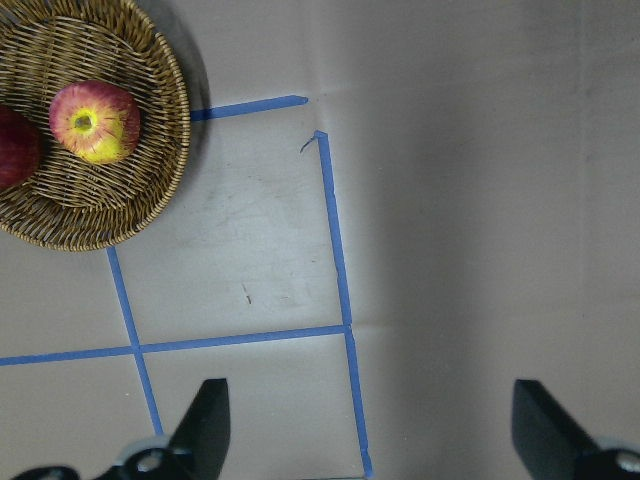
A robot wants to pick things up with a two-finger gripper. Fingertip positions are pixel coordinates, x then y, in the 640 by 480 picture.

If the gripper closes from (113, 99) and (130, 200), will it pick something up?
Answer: No

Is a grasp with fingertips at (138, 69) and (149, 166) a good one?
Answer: No

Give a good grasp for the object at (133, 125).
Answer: [[92, 69], [108, 172]]

